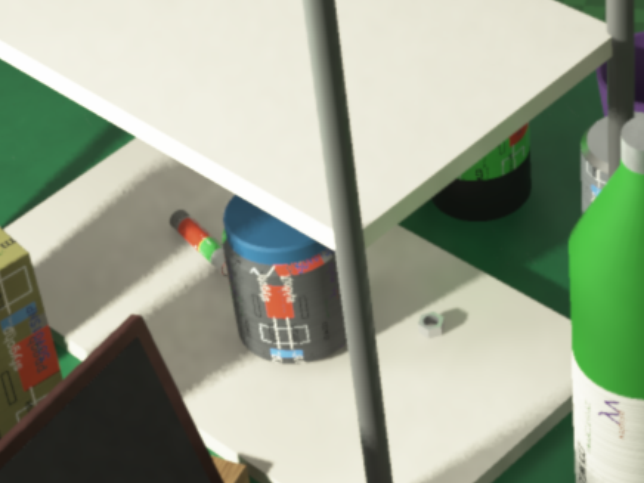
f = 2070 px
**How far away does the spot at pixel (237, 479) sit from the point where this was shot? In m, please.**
I'd say 1.32 meters.

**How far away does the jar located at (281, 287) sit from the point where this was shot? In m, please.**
I'd say 1.35 meters.

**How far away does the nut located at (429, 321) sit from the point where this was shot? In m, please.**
I'd say 1.41 meters.

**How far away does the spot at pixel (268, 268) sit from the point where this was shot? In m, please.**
I'd say 1.34 meters.

